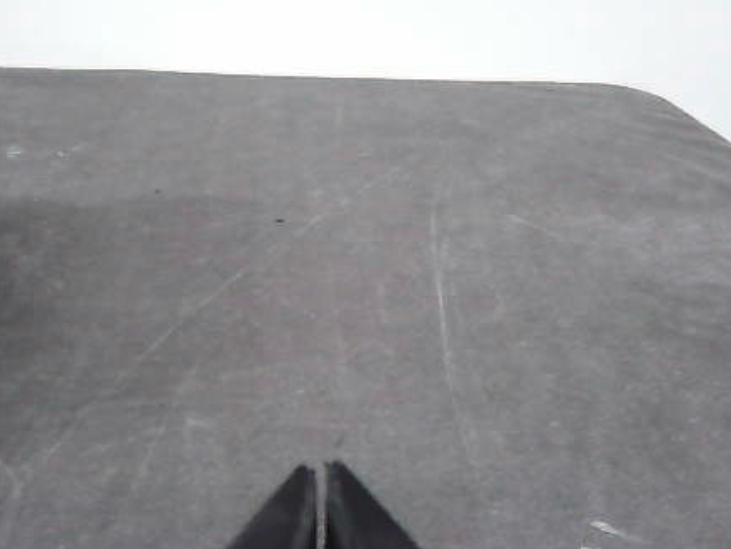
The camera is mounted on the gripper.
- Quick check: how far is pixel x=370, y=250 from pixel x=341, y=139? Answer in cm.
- 17.3 centimetres
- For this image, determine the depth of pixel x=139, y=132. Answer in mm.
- 551 millimetres
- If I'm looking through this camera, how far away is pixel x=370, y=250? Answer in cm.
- 43.0 centimetres
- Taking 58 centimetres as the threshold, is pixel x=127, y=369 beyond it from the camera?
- Nope
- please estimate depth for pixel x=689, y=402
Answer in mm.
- 339 millimetres
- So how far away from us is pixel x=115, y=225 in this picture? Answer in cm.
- 42.8 centimetres
